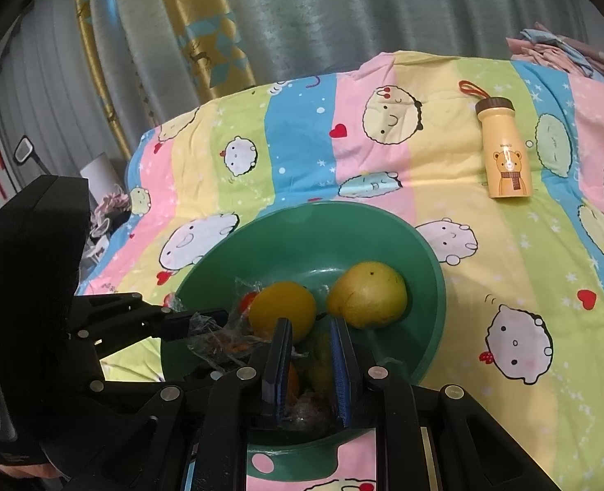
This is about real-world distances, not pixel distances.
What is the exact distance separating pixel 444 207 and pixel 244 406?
32.0cm

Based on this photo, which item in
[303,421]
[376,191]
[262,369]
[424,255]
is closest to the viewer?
[262,369]

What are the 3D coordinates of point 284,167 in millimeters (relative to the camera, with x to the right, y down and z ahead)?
(-31, -139, 434)

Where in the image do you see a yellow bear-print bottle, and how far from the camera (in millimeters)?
(503, 151), 234 millimeters

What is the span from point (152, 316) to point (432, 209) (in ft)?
1.055

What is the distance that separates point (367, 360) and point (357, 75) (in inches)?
16.50

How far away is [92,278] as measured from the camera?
0.432 metres

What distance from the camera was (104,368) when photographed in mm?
241

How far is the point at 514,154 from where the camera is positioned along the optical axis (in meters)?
0.223

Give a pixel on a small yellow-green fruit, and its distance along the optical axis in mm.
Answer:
(321, 358), 177 mm

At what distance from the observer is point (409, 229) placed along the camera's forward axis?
0.556ft

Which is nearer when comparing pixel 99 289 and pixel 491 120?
pixel 491 120

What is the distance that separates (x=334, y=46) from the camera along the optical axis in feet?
2.021

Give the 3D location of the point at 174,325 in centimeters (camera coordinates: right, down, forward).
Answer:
(-8.6, 5.2, 14.7)

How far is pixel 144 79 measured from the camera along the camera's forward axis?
0.704m

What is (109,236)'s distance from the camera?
2.020ft

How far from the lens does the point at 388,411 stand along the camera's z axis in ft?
0.186

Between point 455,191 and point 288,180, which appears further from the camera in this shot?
point 288,180

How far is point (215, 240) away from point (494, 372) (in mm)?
398
